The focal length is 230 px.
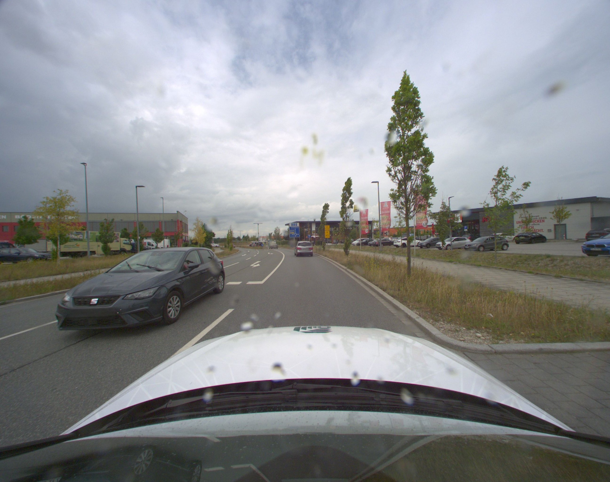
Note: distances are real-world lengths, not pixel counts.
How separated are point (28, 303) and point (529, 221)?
4896cm

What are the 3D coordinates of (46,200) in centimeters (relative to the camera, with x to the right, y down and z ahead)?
(-1756, -260, 1526)

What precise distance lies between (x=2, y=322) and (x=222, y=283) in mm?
4511

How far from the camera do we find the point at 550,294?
17.3ft

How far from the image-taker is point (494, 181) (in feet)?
46.8

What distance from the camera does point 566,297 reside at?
435cm

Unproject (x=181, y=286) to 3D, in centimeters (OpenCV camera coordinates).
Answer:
(-268, 97, 477)

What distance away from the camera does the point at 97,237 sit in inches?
1181

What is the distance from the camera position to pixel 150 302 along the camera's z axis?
3.88 meters

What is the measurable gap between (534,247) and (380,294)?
2702cm

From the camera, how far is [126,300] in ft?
12.3

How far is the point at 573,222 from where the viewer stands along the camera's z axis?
1299 inches

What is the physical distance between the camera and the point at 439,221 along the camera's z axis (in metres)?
21.2

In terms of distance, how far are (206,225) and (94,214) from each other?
3026 cm

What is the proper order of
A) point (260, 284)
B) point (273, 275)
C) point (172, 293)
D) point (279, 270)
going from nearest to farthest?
point (172, 293) → point (260, 284) → point (273, 275) → point (279, 270)

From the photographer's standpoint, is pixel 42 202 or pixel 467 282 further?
pixel 42 202

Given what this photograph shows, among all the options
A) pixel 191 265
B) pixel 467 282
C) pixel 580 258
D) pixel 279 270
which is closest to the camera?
pixel 191 265

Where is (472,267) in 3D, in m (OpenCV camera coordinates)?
(7.03, 1.20, 9.82)

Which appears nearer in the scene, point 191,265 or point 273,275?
point 191,265

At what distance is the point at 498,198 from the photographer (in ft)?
45.5

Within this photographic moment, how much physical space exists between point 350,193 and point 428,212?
7.25 meters

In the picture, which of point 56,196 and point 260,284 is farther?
point 56,196

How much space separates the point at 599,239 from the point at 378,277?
610 inches
